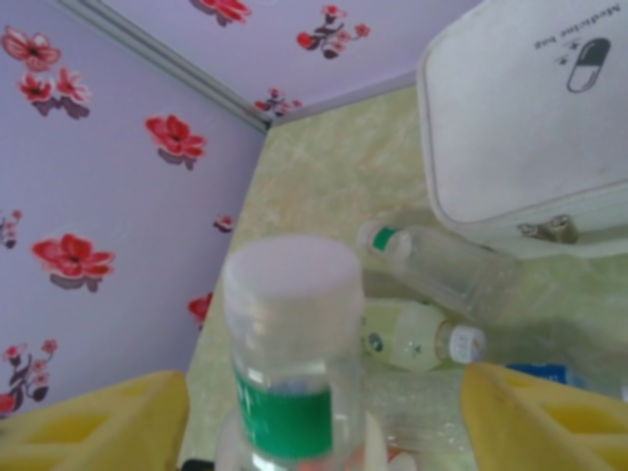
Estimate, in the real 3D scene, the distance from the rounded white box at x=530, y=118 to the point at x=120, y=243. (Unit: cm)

63.8

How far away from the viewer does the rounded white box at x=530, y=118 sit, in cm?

27.7

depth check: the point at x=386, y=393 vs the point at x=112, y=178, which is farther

point at x=112, y=178

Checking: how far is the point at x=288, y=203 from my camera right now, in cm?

62.6

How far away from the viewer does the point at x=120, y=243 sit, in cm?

66.2

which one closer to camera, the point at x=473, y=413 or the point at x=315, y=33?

point at x=473, y=413

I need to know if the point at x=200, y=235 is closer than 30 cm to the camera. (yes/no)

No

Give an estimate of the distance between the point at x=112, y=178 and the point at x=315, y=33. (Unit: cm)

41.1

